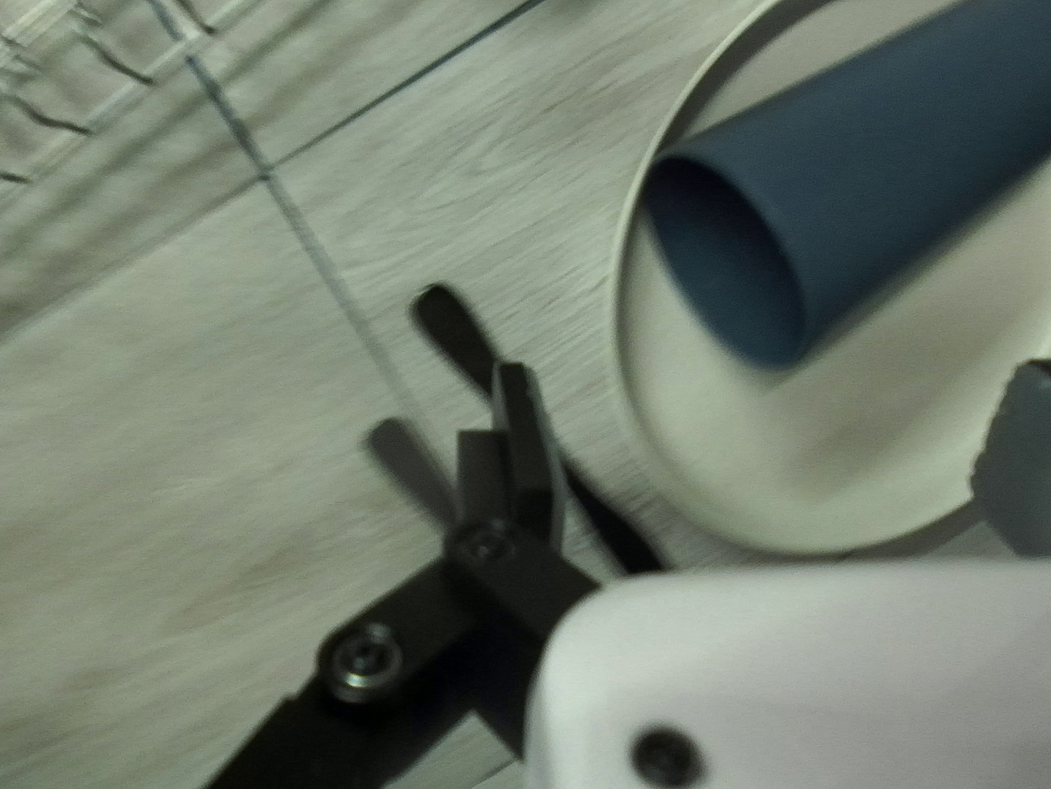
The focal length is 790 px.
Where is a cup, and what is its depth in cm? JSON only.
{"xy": [885, 160], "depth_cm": 28.0}
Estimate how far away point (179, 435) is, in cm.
32.0
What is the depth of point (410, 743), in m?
0.102
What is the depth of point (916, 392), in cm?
37.8
